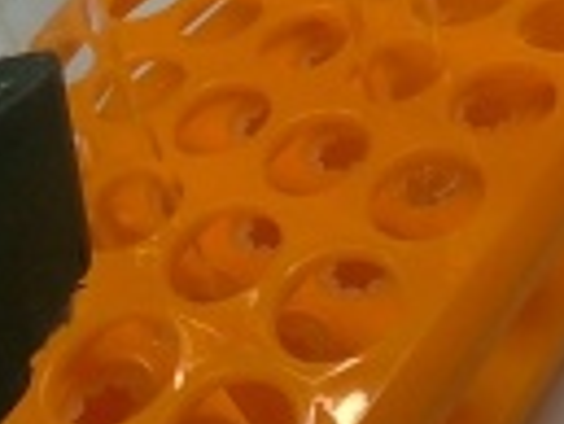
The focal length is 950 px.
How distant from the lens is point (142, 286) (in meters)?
0.151

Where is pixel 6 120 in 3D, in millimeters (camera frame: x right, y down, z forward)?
(-22, -8, 83)

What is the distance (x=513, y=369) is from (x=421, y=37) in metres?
0.060

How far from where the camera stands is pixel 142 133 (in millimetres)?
166

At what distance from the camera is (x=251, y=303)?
141mm

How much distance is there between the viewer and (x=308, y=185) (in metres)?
0.159

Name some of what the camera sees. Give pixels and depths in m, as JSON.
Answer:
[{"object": "orange rack", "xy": [465, 111], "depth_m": 0.157}]

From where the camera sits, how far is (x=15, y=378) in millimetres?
87

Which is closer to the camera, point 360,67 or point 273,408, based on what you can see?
point 273,408

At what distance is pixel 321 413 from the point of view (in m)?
0.125

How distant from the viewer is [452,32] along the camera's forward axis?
0.167 m

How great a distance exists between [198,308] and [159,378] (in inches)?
0.42

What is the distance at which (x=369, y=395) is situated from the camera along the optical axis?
125mm

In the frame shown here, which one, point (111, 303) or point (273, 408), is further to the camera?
point (111, 303)

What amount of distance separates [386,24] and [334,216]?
0.139 ft

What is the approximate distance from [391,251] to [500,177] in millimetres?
20

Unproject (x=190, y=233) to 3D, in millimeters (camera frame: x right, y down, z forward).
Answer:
(-13, 3, 155)
